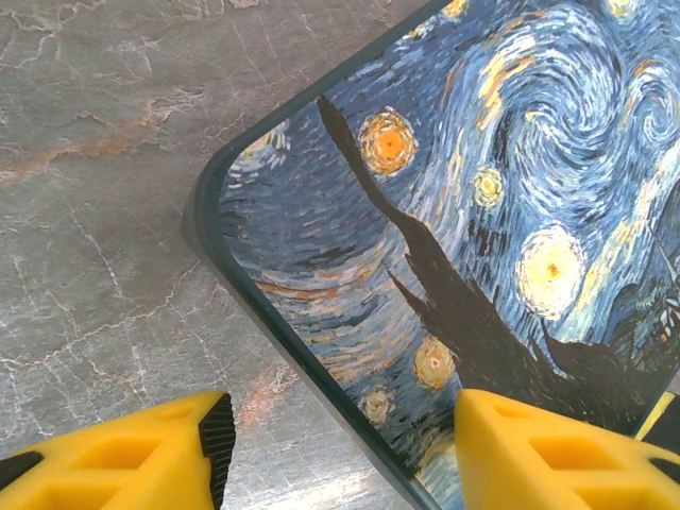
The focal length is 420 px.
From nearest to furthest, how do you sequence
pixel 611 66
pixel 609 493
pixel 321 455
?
pixel 609 493 < pixel 611 66 < pixel 321 455

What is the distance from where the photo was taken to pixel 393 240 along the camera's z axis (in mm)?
87

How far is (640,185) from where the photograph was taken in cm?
11.2

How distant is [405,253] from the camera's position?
88 mm

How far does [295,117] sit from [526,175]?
0.056 metres

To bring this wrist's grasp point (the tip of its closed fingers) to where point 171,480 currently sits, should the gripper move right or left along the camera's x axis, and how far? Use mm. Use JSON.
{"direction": "left", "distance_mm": 26}

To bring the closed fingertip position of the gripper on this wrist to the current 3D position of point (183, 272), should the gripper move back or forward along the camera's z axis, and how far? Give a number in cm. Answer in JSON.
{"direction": "forward", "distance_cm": 4.5}

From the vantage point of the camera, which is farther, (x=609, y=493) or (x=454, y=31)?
(x=454, y=31)

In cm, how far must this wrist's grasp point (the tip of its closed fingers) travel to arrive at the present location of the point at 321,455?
8.0

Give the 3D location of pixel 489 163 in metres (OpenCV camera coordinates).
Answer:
(0.035, -0.021, 0.095)

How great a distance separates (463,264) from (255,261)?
0.152ft

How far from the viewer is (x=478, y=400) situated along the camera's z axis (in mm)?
84

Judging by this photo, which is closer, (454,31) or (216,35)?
(454,31)

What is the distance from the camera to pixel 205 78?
5.50 inches

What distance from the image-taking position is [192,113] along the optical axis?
5.45 inches

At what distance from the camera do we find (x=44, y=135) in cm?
12.2

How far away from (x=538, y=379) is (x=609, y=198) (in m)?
0.051

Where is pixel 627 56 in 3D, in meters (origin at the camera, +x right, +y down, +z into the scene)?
(0.076, -0.052, 0.108)

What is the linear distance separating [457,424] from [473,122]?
6.6 cm

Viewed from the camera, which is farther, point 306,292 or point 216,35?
point 216,35

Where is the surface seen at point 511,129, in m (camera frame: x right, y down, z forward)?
(0.041, -0.029, 0.096)

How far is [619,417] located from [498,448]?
72 mm

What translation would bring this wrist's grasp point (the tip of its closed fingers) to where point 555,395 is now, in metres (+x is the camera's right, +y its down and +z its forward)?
(0.054, 0.001, 0.011)

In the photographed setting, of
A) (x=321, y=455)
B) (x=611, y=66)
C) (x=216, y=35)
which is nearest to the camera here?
(x=611, y=66)

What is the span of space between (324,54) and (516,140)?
0.295 feet

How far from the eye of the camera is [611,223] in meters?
0.108

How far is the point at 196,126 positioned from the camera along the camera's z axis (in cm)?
13.9
